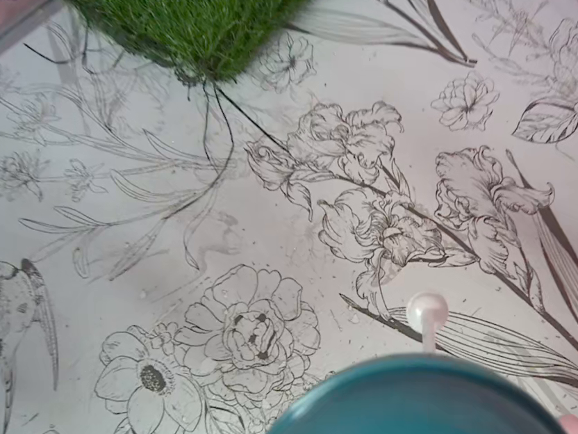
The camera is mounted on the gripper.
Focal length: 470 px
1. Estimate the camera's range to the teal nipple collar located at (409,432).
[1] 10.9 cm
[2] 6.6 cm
[2]
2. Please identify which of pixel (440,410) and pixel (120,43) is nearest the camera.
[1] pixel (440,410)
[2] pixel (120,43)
[1]
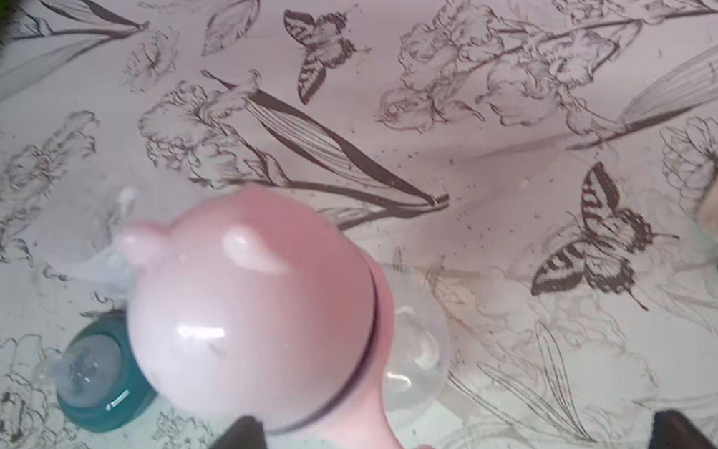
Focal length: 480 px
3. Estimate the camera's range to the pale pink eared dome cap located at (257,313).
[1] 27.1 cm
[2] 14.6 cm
[2]
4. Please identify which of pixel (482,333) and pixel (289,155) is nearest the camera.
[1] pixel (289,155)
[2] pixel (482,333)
[2]
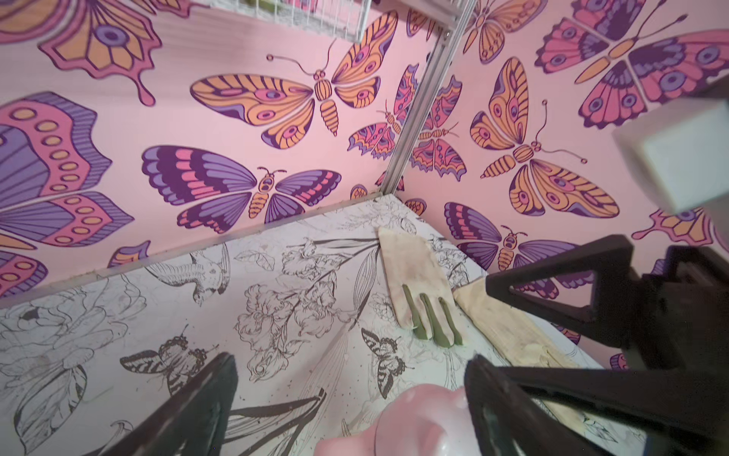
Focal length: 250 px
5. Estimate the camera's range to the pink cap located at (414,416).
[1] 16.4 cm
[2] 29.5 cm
[1]
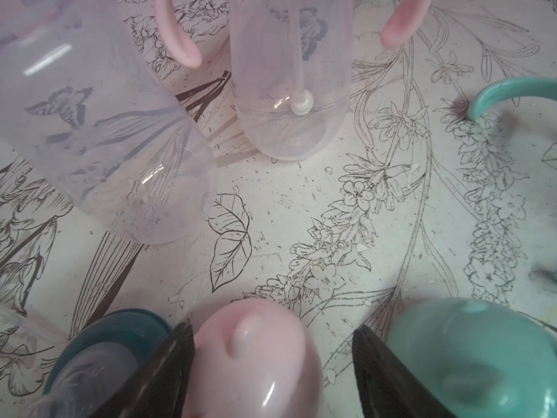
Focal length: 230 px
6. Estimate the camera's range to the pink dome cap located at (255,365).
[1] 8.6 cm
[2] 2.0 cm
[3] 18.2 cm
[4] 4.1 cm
[1]
